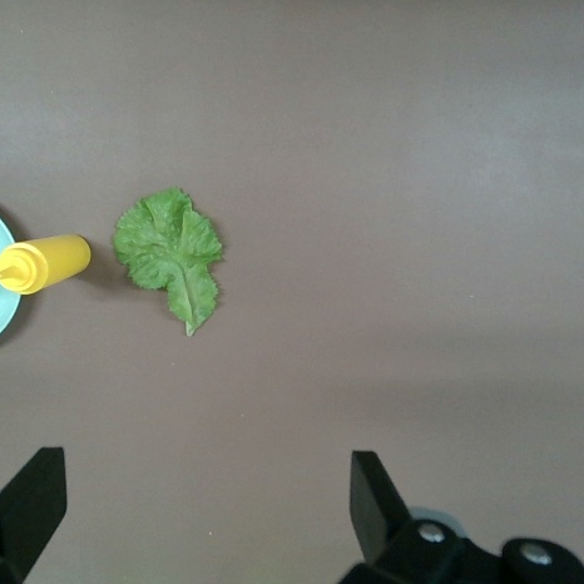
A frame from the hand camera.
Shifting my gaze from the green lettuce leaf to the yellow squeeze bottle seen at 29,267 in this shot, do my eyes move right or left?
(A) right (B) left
B
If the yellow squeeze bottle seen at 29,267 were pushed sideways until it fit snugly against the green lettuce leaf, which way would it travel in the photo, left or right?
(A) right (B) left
A
